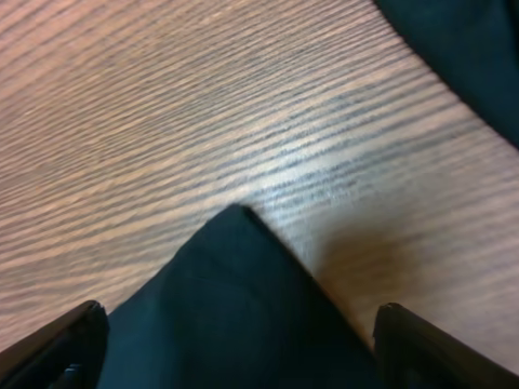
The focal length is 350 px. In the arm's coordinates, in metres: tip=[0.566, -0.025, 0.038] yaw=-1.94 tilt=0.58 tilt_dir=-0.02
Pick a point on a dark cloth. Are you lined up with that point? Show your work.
Dark cloth: at (504, 48)
Going straight down, the gripper lands at: (264, 295)
Offset right in the picture ≈ 0.082 m
Offset up in the picture ≈ 0.085 m
Picture right, in the arm's axes = (cos(yaw), sin(yaw)) = (cos(-1.94), sin(-1.94)) = (-0.361, -0.933)
Picture up, in the arm's axes = (-sin(yaw), cos(yaw)) = (0.933, -0.361)
Move = offset right × picture right + offset up × picture up = 0.082 × (-0.361, -0.933) + 0.085 × (0.933, -0.361) = (0.050, -0.107) m
New position = tip + move = (0.566, -0.025) + (0.050, -0.107) = (0.616, -0.132) m
Length of the move = √(0.050² + (-0.107)²) = 0.118 m
Lined up (within 0.02 m)? 0.118 ≥ 0.02, so no
